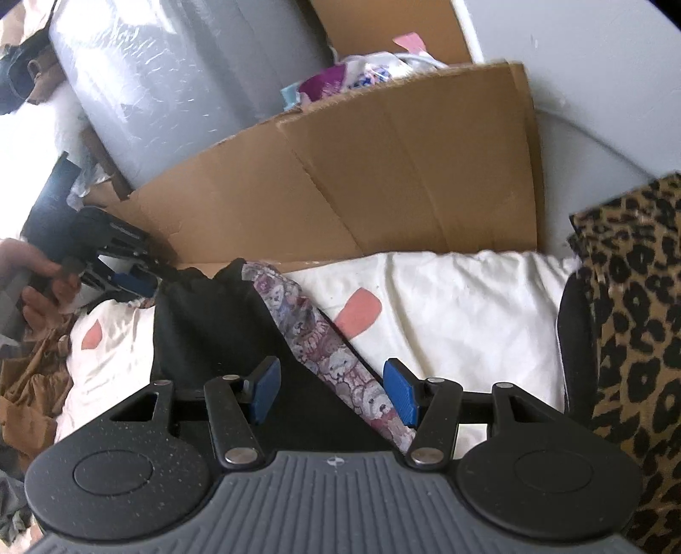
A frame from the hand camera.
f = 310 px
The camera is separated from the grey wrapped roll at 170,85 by 39 centimetres.
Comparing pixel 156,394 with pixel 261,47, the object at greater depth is pixel 261,47.
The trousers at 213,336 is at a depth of 36 centimetres.
